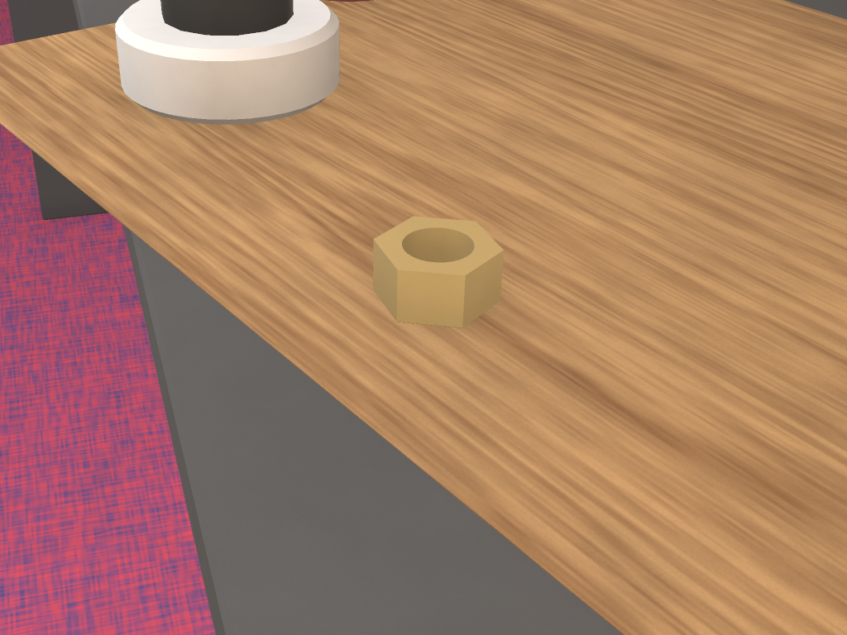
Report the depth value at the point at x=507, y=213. 47.1 cm
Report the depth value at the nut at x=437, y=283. 39.1 cm
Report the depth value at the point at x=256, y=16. 53.5 cm
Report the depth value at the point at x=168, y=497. 139.4 cm
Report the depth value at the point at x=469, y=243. 41.1 cm
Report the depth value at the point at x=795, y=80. 60.3 cm
